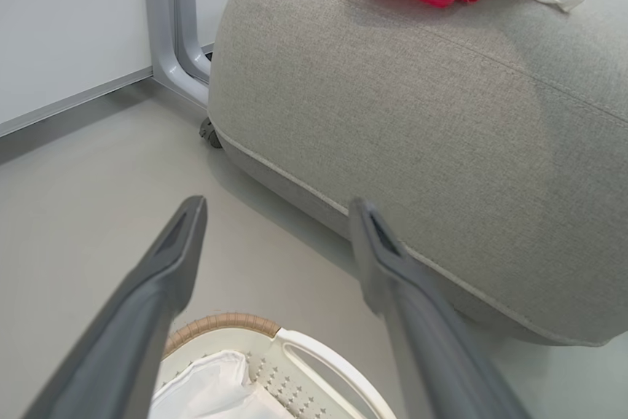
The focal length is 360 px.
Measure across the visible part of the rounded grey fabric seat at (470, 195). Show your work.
Actual size ≈ 34.3 cm
Endpoints: (467, 315), (476, 2)
Size in the image = √((476 − 467)² + (315 − 2)²) = 313 px
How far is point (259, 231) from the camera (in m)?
0.54
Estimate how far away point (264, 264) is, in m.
0.50
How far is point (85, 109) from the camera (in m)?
0.66
